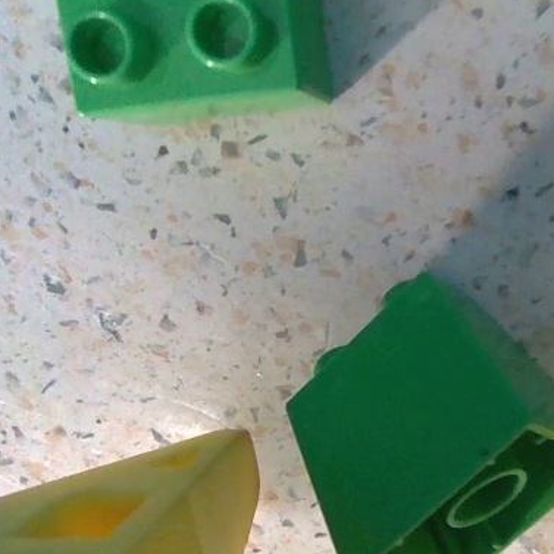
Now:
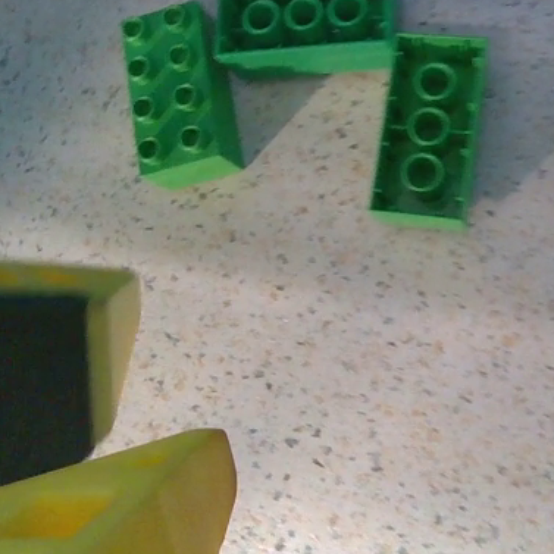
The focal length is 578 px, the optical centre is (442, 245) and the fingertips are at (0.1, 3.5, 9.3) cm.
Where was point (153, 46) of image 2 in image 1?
out of view
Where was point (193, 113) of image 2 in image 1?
out of view
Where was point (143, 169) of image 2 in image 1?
[85, 96]
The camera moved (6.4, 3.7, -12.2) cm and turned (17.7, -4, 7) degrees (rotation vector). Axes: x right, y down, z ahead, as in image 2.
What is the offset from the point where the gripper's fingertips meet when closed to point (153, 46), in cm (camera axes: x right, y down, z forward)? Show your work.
Match in image 1: out of view, so can't triangulate
Depth by eye ≈ 21.1 cm
Right of the camera ≈ -10.7 cm
Down from the camera ≈ -7.4 cm
Offset = (right, down, depth) - fingertips = (-10.7, -7.4, 21.1) - (0.1, 3.5, 9.3) = (-10.8, -10.9, 11.8) cm
Would closing now pinch that exact spot? no
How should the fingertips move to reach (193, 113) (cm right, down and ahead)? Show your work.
Match in image 1: out of view, so can't triangulate
Depth by eye ≈ 20.5 cm
Right of the camera = (x - centre x) × depth / focal length = (193 - 442) × 20.5 / 578 = -8.8 cm
Down from the camera = (y - centre y) × depth / focal length = (113 - 245) × 20.5 / 578 = -4.7 cm
Offset = (right, down, depth) - fingertips = (-8.8, -4.7, 20.5) - (0.1, 3.5, 9.3) = (-8.9, -8.2, 11.2) cm
Would closing now pinch that exact spot? no
